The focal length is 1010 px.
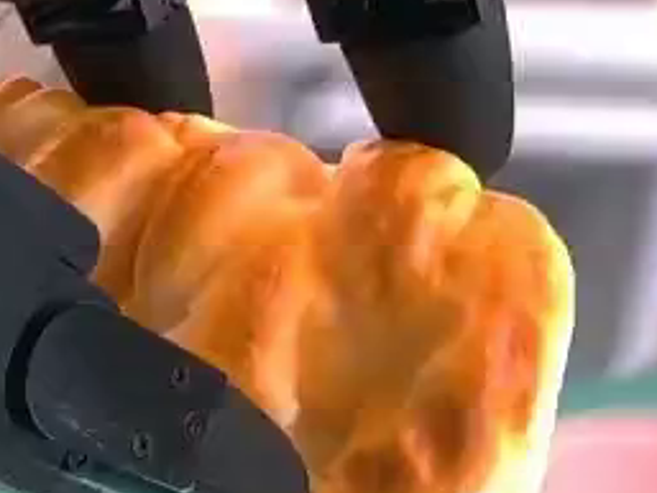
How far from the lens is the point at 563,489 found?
33.7cm

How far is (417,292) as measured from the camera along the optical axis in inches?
5.88

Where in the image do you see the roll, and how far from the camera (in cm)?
(348, 320), 15.1 cm

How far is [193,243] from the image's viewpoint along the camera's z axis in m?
0.147

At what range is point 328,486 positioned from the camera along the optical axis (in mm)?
148

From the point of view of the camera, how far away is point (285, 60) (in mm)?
831

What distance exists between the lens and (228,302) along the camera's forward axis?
0.146 m

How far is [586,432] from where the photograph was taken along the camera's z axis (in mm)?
342

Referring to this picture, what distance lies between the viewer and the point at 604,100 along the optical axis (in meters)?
0.894
